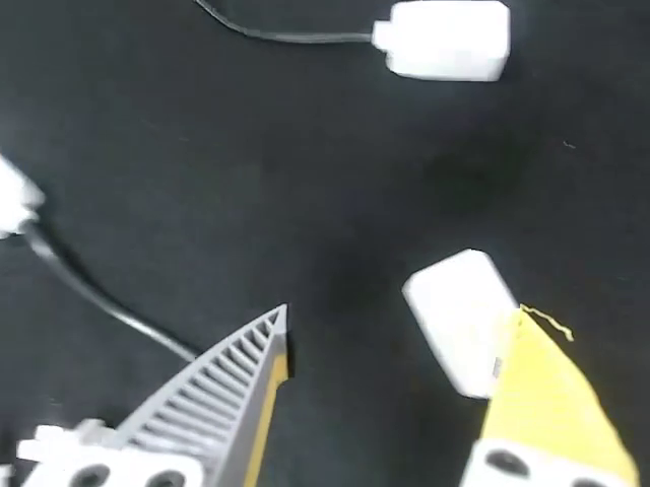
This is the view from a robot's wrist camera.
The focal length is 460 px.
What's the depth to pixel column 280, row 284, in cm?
Around 18.7cm.
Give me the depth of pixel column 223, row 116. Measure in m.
Around 0.205m.
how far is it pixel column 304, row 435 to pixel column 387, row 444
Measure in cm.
Around 3.1cm.
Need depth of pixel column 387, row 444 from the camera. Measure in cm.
Around 17.2cm.
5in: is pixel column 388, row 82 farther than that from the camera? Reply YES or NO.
YES.
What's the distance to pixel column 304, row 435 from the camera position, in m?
Around 0.174m.
